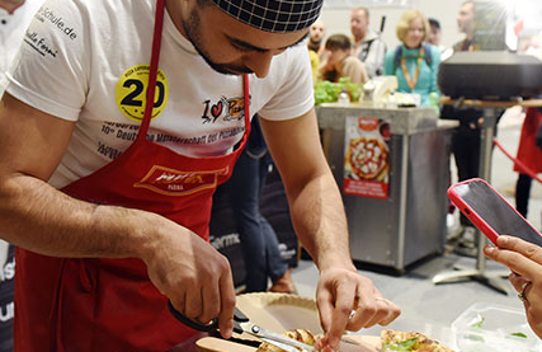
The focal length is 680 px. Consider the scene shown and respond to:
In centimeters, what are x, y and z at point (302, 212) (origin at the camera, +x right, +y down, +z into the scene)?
(8, 9, 164)

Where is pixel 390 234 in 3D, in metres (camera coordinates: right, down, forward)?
(0.80, 0.39, 4.52)

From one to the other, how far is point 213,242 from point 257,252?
34 cm

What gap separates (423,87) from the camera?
5630mm

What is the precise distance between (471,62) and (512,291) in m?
1.48

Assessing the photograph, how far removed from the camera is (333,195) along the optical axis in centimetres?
164

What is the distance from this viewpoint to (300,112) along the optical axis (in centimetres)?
164

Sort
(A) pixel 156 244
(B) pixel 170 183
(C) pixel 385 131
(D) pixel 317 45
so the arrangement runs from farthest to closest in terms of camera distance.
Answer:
(D) pixel 317 45
(C) pixel 385 131
(B) pixel 170 183
(A) pixel 156 244

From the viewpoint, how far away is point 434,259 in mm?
4875

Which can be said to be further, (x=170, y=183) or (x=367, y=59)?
(x=367, y=59)

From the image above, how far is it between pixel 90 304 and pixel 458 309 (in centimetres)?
292

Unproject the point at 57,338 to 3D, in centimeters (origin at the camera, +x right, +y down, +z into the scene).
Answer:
(-42, 32, 143)

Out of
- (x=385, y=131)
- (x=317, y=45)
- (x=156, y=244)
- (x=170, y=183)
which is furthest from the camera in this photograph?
(x=317, y=45)

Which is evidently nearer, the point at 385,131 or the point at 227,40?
the point at 227,40

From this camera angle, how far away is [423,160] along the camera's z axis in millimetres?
4532

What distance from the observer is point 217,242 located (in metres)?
4.18

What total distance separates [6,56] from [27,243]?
2.02 metres

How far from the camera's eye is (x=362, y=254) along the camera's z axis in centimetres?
469

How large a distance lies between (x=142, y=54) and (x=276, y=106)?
387 millimetres

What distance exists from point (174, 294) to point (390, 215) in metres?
3.45

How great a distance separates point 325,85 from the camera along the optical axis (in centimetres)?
491

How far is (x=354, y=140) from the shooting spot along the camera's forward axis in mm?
4537

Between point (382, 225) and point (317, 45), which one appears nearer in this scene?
point (382, 225)
